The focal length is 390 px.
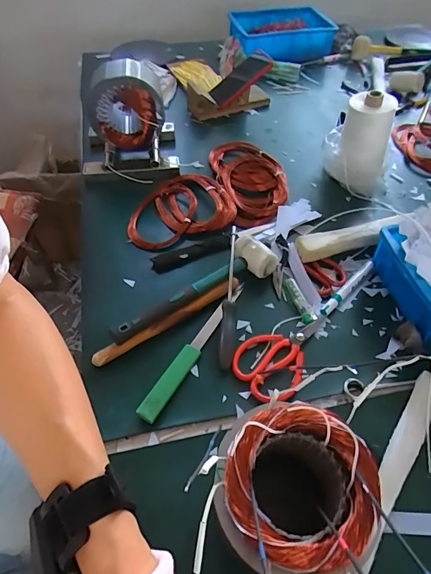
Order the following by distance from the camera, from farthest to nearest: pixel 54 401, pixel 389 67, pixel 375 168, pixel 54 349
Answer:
1. pixel 389 67
2. pixel 375 168
3. pixel 54 349
4. pixel 54 401

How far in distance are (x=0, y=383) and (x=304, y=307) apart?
44.5 centimetres

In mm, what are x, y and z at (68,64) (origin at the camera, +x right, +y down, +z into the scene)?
(-512, -780, 1322)

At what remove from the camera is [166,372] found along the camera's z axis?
531 mm

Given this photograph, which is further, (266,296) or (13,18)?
(13,18)

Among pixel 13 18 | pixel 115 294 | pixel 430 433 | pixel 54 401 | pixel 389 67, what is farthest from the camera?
pixel 13 18

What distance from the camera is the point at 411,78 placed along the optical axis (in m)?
1.017

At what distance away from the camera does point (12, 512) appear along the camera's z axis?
48.0 centimetres

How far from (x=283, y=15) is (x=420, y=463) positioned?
1.275m

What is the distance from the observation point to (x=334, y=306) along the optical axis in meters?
0.610

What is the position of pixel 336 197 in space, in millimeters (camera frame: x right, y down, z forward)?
(247, -185, 799)

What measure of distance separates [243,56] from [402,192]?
0.551m

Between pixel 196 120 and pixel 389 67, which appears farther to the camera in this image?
pixel 389 67

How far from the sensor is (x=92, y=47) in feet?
4.139

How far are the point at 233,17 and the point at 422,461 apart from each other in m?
1.112

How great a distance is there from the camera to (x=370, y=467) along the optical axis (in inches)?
13.72

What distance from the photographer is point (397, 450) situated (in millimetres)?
477

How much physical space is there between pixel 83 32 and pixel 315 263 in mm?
1187

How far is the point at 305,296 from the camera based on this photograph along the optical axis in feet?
2.033

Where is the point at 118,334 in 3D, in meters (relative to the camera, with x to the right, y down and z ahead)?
(-0.135, 0.066, 0.538)

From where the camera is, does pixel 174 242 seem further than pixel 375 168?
No

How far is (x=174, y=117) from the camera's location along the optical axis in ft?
3.075

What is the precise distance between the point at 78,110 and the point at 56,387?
1.476 meters
